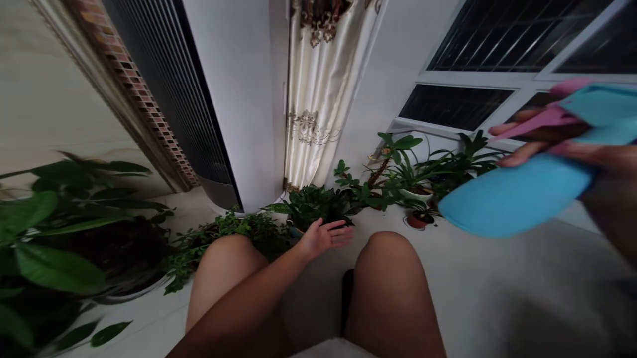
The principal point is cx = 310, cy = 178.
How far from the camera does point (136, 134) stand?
70.0 cm

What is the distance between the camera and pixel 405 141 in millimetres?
594

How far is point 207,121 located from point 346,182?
665mm

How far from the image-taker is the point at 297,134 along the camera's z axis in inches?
28.60

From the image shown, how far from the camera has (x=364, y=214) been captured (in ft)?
3.528

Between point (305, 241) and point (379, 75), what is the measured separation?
31.47 inches

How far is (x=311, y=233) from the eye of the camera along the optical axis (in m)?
0.338

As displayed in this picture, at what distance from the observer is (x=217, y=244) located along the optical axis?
0.321 meters

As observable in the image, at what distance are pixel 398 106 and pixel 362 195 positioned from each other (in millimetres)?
685

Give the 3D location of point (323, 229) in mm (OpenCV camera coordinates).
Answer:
(31, 164, 373)

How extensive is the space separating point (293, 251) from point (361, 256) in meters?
0.197

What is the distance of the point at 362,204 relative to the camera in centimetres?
67.2

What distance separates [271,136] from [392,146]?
0.490 m

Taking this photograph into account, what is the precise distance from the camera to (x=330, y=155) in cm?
75.9

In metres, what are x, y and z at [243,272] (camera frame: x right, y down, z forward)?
(-0.122, 0.226, 0.279)

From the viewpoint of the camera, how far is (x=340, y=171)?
2.949 ft

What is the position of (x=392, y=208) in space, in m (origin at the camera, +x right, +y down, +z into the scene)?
(0.574, 0.287, 1.100)

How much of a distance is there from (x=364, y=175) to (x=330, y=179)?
1.564 feet
